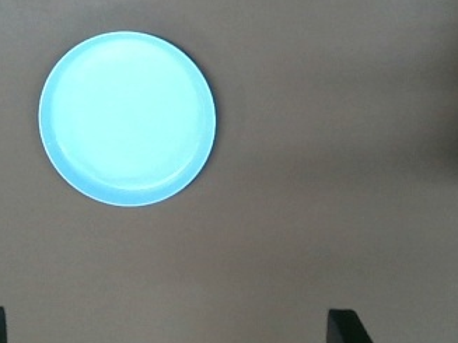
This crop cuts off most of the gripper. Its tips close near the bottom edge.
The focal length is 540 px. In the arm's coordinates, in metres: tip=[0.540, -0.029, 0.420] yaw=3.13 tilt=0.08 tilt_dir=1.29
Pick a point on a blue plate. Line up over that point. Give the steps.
Blue plate: at (126, 100)
Going straight down, the gripper lands at: (199, 128)
Error right in the picture ≈ -0.077 m
Error up in the picture ≈ 0.031 m
Picture right, in the arm's axes = (cos(yaw), sin(yaw)) = (cos(3.13), sin(3.13)) = (-1.000, 0.012)
Picture up, in the arm's axes = (-sin(yaw), cos(yaw)) = (-0.012, -1.000)
Move = error right × picture right + error up × picture up = -0.077 × (-1.000, 0.012) + 0.031 × (-0.012, -1.000) = (0.077, -0.032) m
Goal = tip + move = (0.540, -0.029) + (0.077, -0.032) = (0.617, -0.061) m
Length of the move = √(0.077² + (-0.032)²) = 0.083 m
Already lined up (within 0.02 m)? 0.083 ≥ 0.02, so no
